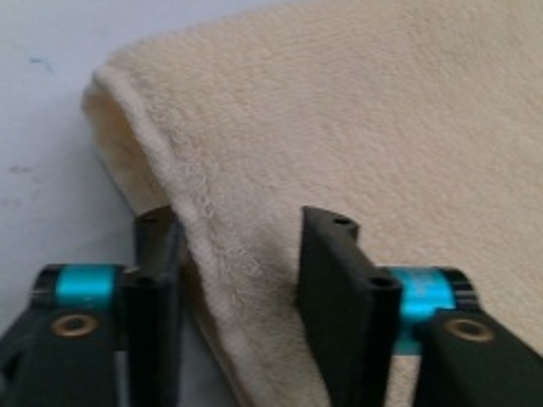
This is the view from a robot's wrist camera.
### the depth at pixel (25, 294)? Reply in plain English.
The camera sees pixel (25, 294) at a depth of 3.7 inches.

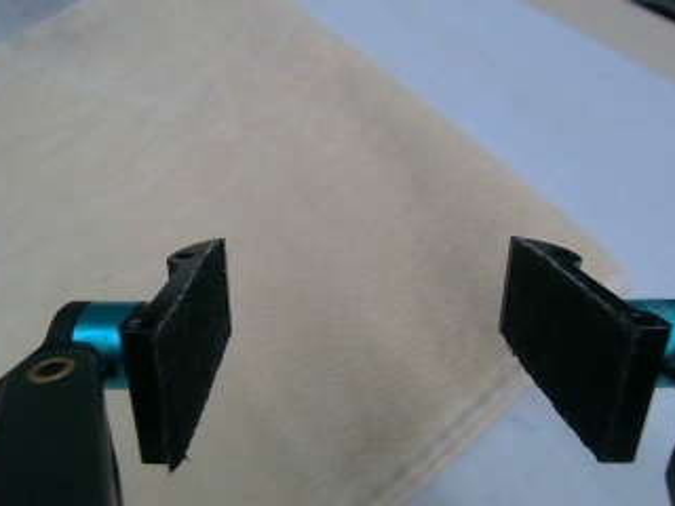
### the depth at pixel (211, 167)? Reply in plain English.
The camera sees pixel (211, 167) at a depth of 9.2 inches.

